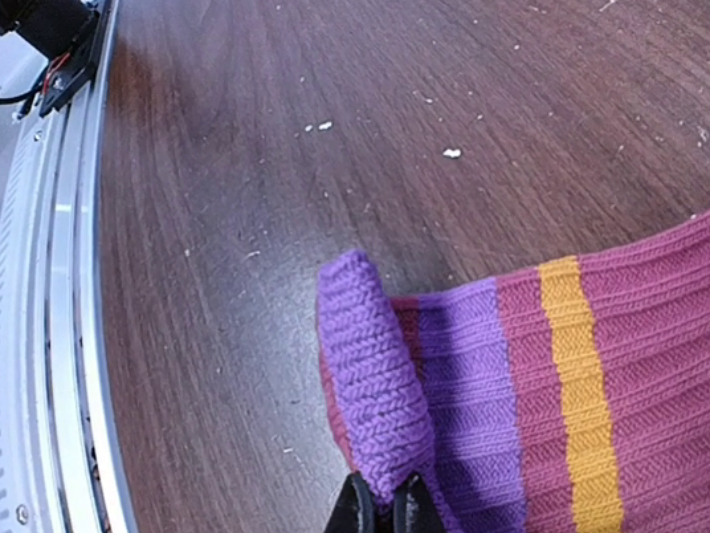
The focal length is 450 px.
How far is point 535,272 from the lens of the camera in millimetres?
99

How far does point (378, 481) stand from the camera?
7.9 centimetres

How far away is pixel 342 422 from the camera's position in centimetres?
8.8

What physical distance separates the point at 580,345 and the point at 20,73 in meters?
0.690

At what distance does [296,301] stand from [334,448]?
4.5cm

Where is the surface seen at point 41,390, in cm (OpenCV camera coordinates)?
(-15.3, 6.1, 17.7)

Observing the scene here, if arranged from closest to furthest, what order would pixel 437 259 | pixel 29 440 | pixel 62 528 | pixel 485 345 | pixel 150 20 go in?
pixel 485 345 < pixel 437 259 < pixel 62 528 < pixel 29 440 < pixel 150 20

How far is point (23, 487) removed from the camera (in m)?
0.160

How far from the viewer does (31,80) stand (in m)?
0.399

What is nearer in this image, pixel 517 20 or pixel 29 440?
pixel 517 20

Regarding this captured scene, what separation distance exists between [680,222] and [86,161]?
0.948ft

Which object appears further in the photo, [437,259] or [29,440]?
[29,440]

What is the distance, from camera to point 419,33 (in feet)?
0.503

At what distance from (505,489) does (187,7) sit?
1.060 feet

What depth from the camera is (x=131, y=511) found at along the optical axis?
0.133 metres

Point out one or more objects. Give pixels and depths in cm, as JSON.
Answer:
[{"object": "dark brown wood-grain table", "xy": [346, 94], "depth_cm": 15.6}, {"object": "socks", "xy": [664, 333], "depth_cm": 8.2}]

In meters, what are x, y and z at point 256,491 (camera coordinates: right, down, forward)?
(-0.029, 0.064, 0.116)

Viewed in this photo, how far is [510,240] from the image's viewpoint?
111 millimetres
